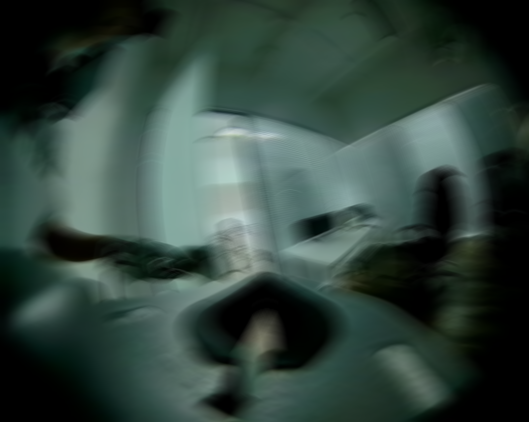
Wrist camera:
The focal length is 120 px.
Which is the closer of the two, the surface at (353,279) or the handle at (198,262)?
handle at (198,262)
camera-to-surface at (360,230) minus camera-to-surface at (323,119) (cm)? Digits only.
-85
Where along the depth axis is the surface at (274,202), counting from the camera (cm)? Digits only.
119
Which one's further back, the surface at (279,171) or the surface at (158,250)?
surface at (279,171)
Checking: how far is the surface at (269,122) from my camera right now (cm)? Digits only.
136
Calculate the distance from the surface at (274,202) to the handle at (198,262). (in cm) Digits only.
100
